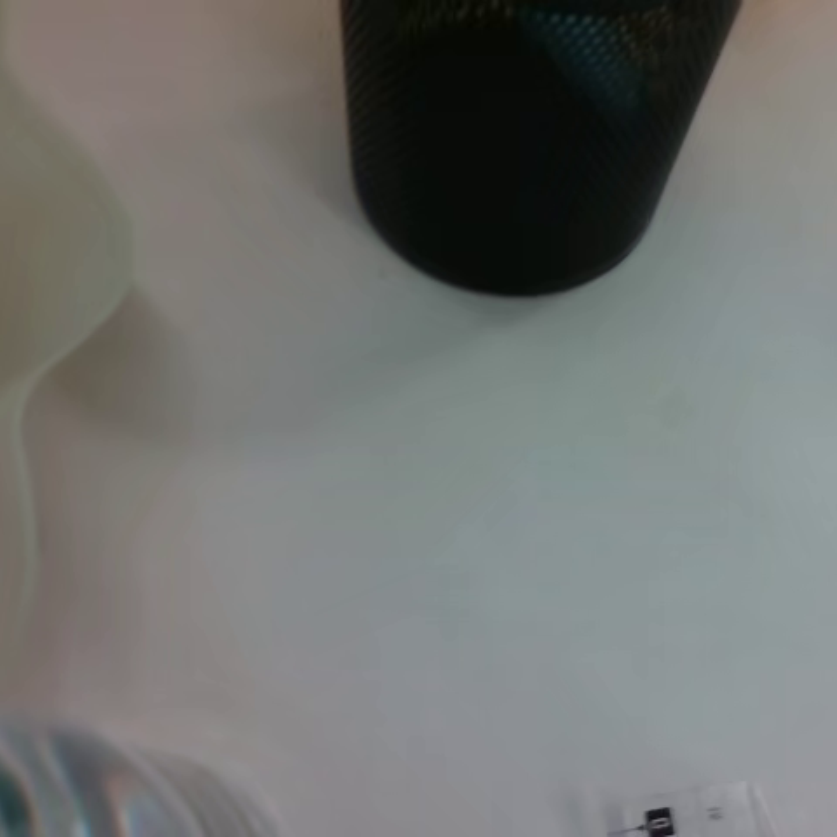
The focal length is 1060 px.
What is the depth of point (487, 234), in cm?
23.7
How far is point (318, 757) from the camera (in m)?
0.215
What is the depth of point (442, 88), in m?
0.198
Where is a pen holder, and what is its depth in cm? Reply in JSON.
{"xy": [511, 157], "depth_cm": 21.3}
